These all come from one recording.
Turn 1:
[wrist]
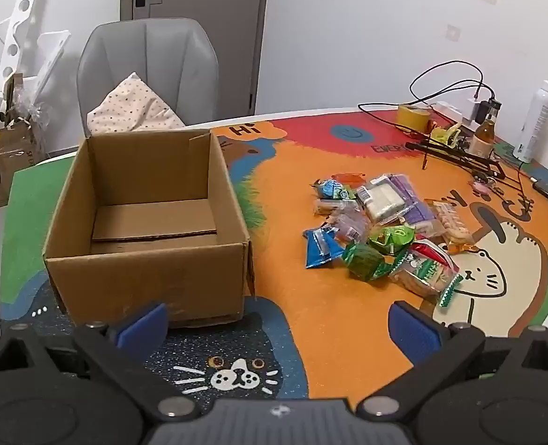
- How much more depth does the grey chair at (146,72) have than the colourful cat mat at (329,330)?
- Approximately 29.3 inches
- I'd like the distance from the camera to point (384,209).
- Approximately 17.5 inches
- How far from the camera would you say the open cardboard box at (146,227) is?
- Approximately 15.5 inches
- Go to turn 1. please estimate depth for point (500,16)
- Approximately 30.5 inches
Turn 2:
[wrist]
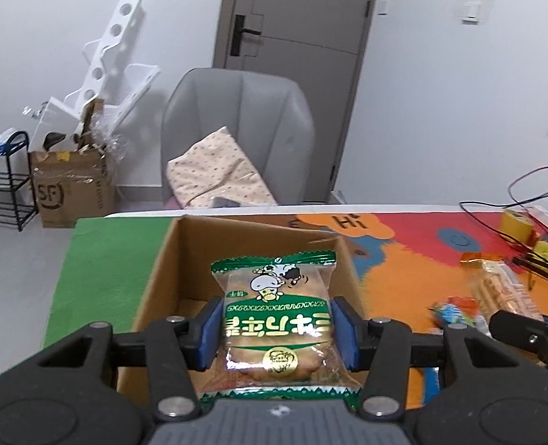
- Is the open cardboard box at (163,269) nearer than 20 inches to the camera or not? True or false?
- True
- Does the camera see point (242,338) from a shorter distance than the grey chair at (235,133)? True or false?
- True
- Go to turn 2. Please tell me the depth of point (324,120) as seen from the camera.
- Approximately 83.4 inches
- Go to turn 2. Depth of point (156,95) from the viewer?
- Approximately 68.8 inches
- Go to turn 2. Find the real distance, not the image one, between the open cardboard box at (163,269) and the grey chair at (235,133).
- Approximately 35.4 inches
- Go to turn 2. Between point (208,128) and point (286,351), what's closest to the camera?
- Point (286,351)
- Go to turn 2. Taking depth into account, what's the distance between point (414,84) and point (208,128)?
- Approximately 42.2 inches
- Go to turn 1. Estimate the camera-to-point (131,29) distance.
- Approximately 39.0 inches
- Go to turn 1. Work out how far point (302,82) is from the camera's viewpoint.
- Approximately 70.6 inches
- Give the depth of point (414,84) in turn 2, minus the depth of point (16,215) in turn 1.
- 44.7 inches
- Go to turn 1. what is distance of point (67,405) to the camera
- Approximately 2.0 inches
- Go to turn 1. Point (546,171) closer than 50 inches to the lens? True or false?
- True
